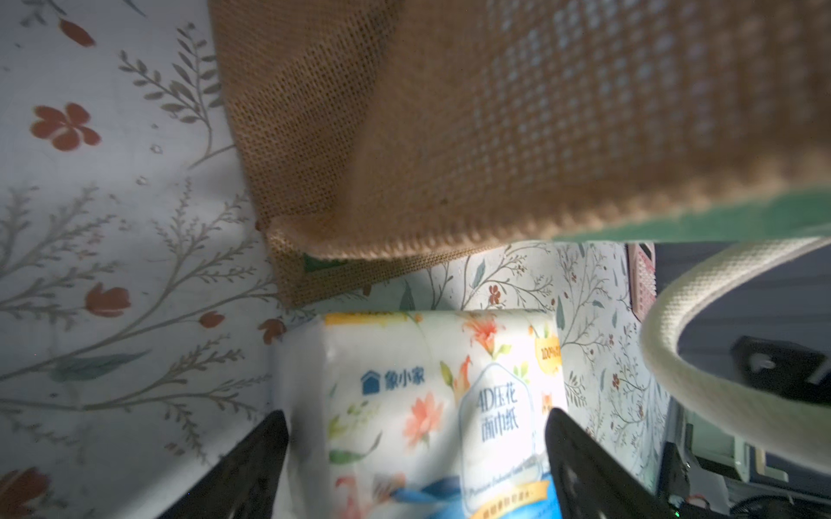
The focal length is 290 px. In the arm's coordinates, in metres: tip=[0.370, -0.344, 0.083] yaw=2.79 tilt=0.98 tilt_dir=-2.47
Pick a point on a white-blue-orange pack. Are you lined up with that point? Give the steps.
White-blue-orange pack: pixel (419, 404)
Going straight down, the gripper lands at: (415, 423)
Error right in the picture ~ -0.003 m
Error up in the picture ~ 0.006 m
Picture right, in the arm's axes = (cos(yaw), sin(yaw)) = (cos(2.79), sin(2.79)) = (-0.939, 0.344)
Picture up, in the arm's axes = (-sin(yaw), cos(yaw)) = (-0.344, -0.939)
Move = error right * picture right + error up * picture up = -0.003 * (-0.939, 0.344) + 0.006 * (-0.344, -0.939) = (0.001, -0.007) m
Goal = tip + move = (0.370, -0.344) + (0.001, -0.007) = (0.371, -0.351) m
Distance to move = sqrt(0.001**2 + (-0.007)**2) = 0.007 m
Lined up (within 0.02 m)? 0.007 < 0.02, so yes
